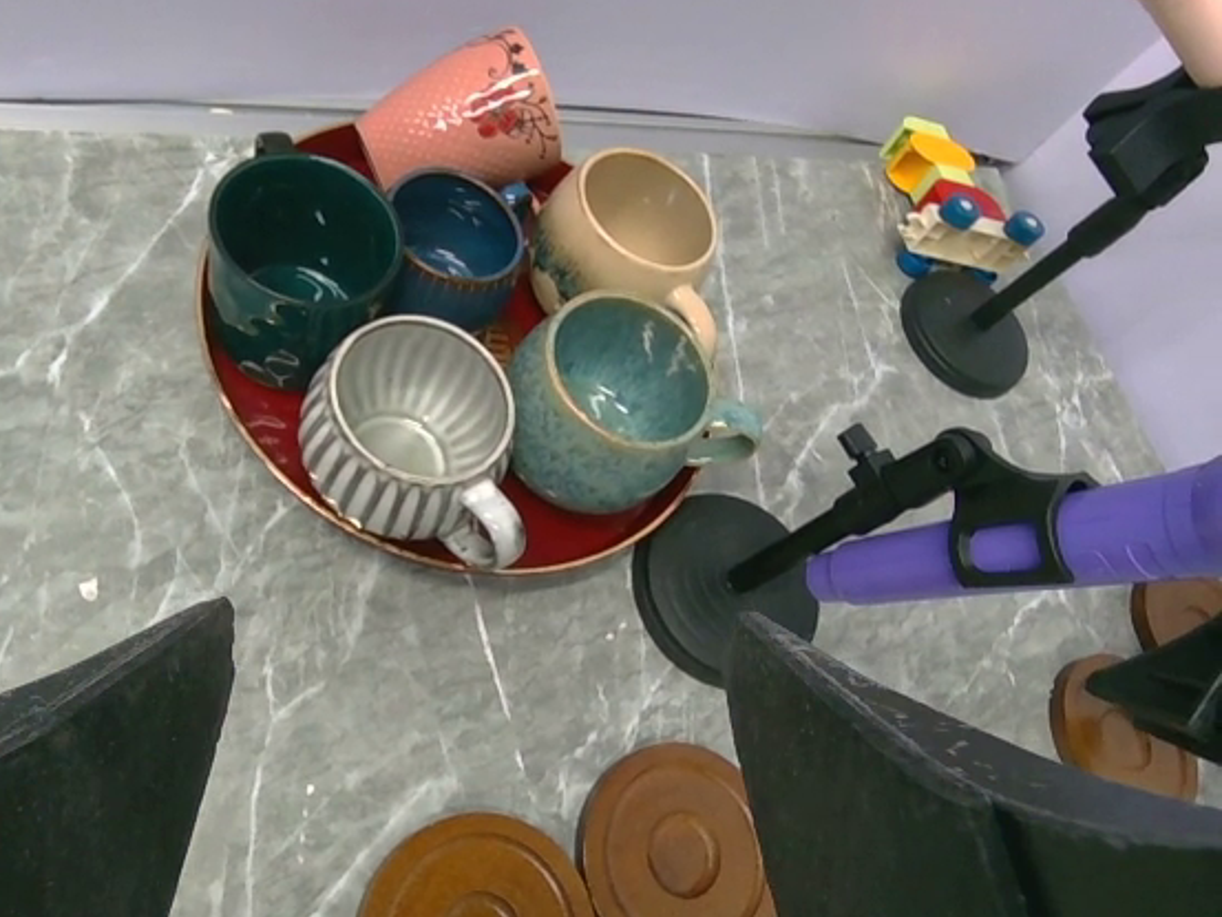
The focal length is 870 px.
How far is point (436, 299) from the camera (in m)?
0.449
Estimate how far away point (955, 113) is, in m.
0.737
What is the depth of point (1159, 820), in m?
0.062
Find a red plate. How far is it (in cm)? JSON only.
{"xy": [566, 540], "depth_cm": 46.9}
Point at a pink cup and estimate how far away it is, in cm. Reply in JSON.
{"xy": [473, 116], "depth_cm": 46.7}
